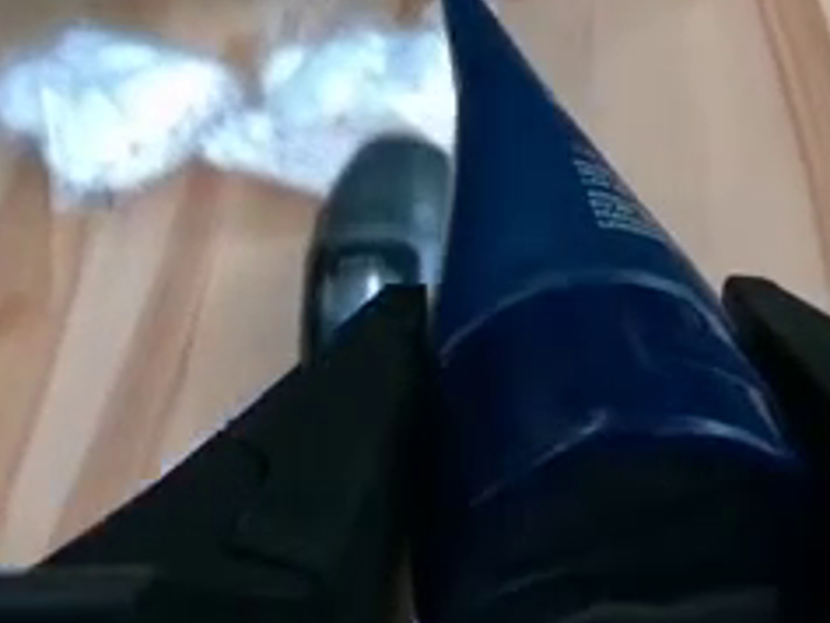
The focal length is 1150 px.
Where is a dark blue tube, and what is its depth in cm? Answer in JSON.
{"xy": [611, 547], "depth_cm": 7.6}
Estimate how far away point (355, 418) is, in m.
0.076
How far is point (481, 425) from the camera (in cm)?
8.1
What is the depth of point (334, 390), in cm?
8.1
